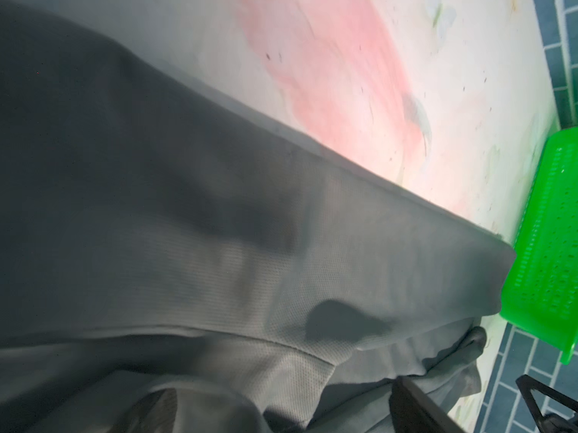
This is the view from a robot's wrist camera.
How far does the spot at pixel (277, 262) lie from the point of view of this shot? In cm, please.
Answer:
Maybe 11.6 cm.
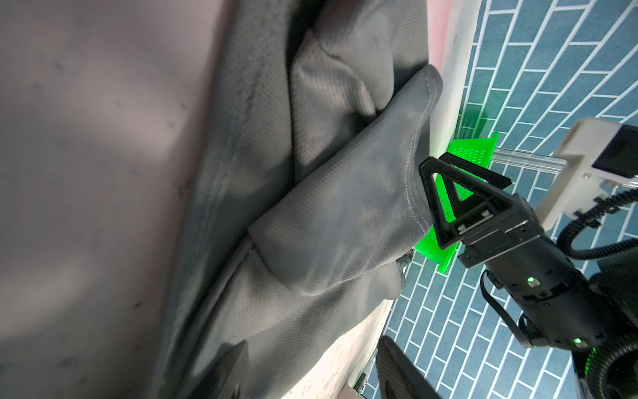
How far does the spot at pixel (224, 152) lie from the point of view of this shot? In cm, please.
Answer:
Maybe 6.3 cm.
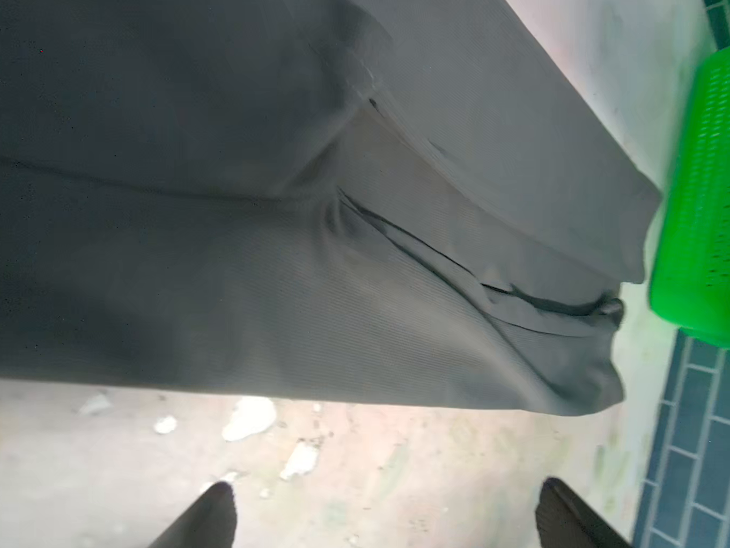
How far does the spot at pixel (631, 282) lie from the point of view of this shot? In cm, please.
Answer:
Maybe 37.3 cm.
